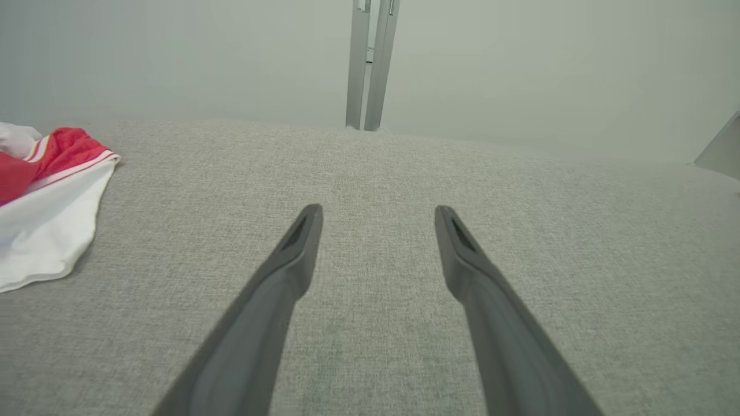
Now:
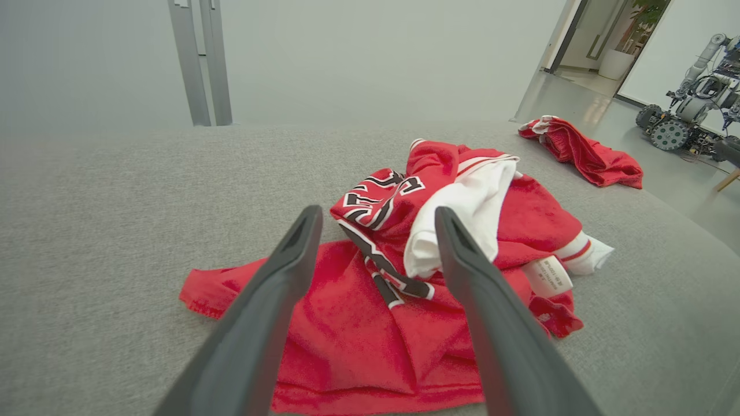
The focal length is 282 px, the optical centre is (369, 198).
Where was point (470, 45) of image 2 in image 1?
[664, 71]
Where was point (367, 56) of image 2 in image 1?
[535, 74]
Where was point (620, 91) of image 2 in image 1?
out of view
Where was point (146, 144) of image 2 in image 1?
[333, 149]
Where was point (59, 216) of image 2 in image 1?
[269, 217]
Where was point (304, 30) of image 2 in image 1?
[473, 42]
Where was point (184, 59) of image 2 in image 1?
[352, 65]
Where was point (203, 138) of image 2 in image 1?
[384, 150]
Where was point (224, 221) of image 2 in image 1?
[432, 260]
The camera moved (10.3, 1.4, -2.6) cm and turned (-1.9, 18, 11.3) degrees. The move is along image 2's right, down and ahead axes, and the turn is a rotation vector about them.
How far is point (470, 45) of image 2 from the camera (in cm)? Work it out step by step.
Same point in image 1: (664, 71)
Lens distortion: too large to triangulate
Depth by eye ~ 79.6 cm
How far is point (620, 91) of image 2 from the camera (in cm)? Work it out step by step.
Same point in image 1: out of view, so can't triangulate
Depth by eye ~ 329.3 cm
